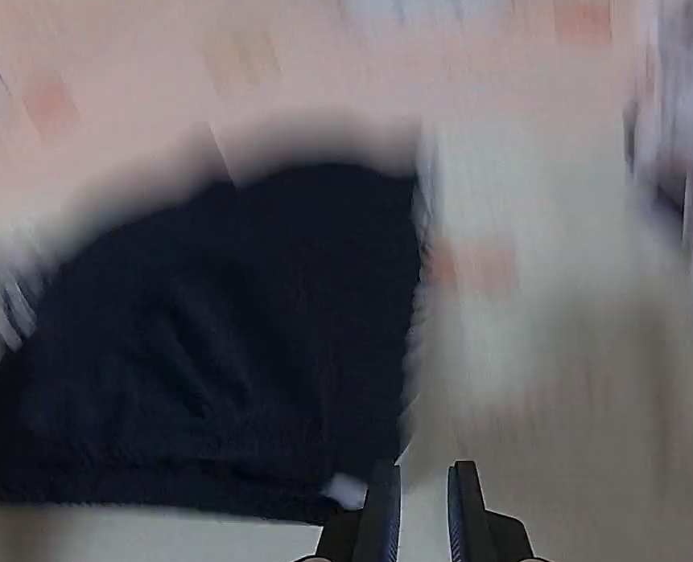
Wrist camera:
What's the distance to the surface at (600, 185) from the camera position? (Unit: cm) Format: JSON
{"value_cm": 29.3}
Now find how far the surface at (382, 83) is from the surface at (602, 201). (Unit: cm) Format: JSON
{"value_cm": 21.5}
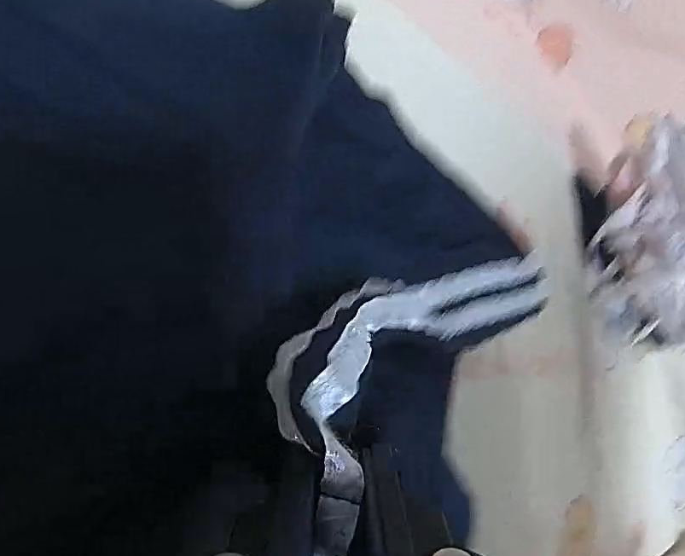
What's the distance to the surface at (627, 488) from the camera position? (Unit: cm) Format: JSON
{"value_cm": 40.7}
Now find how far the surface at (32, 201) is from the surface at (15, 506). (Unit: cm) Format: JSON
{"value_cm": 7.5}
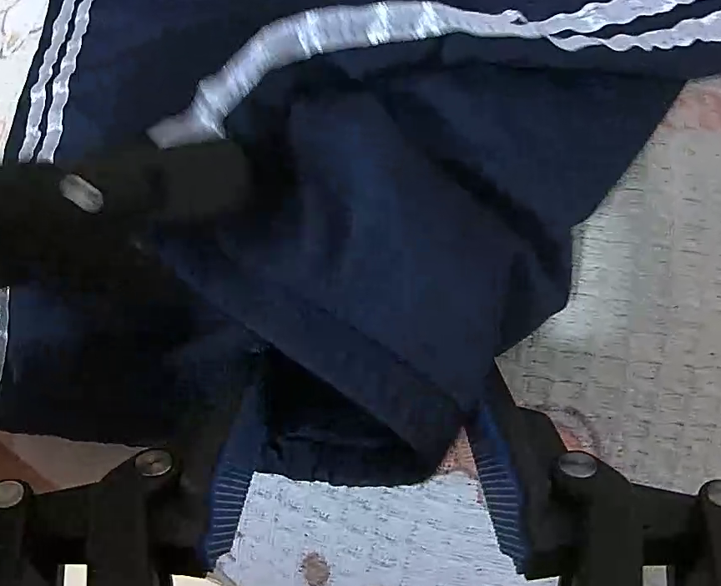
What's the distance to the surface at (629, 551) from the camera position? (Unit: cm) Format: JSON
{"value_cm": 6.1}
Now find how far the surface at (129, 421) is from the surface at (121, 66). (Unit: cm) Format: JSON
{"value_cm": 14.6}
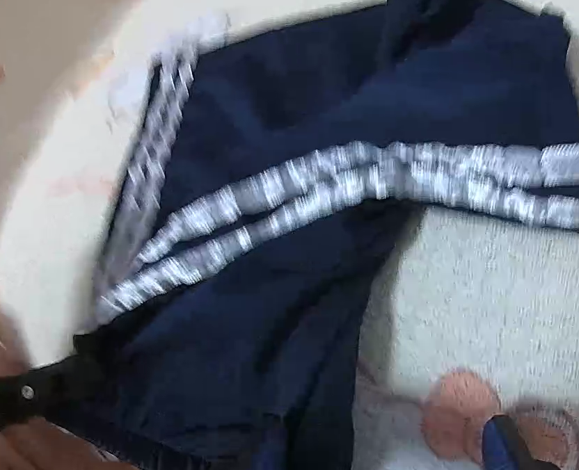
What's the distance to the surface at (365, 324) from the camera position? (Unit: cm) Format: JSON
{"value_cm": 14.8}
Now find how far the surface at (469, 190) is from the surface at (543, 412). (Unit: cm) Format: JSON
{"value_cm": 7.8}
